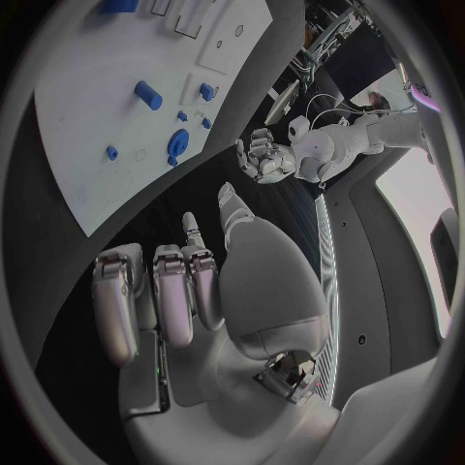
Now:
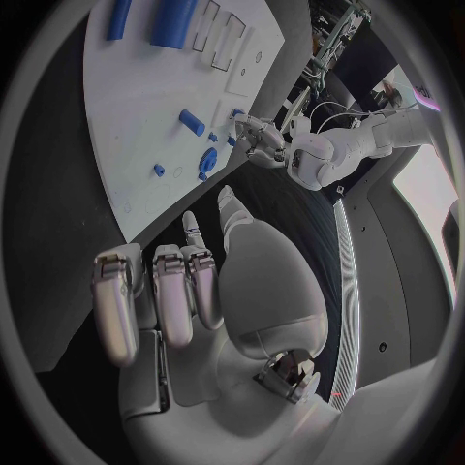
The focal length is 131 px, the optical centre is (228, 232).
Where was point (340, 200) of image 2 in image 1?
[322, 195]
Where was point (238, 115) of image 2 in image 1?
[215, 94]
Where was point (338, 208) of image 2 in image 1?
[320, 203]
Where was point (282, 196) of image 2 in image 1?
[264, 187]
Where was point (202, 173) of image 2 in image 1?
[172, 158]
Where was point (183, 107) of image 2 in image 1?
[140, 78]
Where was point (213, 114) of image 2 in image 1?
[182, 90]
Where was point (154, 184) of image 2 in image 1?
[111, 169]
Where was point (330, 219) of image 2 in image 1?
[312, 213]
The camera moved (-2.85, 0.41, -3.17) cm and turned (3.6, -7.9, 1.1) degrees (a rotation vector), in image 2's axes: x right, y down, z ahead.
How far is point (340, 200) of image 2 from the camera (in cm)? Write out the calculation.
In image 1: (322, 195)
Lens distortion: too large to triangulate
Estimated depth: about 246.2 cm
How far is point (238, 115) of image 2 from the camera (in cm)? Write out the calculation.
In image 1: (215, 94)
Lens distortion: too large to triangulate
Estimated depth: about 25.4 cm
